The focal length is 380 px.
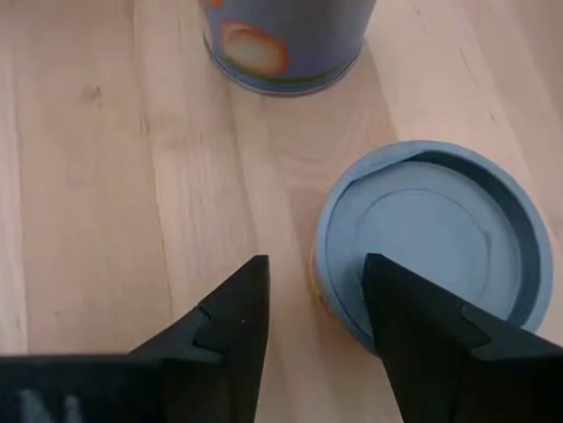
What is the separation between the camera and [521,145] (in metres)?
0.145

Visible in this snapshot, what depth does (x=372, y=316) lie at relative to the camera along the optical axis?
97mm

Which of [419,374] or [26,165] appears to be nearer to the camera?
[419,374]

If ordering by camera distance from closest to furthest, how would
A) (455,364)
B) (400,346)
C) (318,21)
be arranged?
(455,364) → (400,346) → (318,21)

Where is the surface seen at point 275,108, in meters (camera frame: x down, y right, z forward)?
(-0.039, -0.002, 0.146)

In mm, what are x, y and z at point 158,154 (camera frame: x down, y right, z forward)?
(-21, -45, 140)

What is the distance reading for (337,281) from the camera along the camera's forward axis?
0.353 ft

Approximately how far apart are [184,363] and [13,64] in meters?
0.161

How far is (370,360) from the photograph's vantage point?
126mm

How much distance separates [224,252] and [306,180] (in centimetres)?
3.9

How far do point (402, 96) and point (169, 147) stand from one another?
92 millimetres

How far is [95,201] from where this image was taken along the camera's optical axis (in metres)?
0.135

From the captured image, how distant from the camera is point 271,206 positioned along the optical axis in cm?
13.7

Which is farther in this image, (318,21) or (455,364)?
(318,21)

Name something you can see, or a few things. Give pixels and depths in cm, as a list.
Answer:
- can (434, 261): 11.1 cm

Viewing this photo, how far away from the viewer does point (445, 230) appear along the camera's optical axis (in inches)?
4.44

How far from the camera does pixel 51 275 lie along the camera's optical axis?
0.129 meters
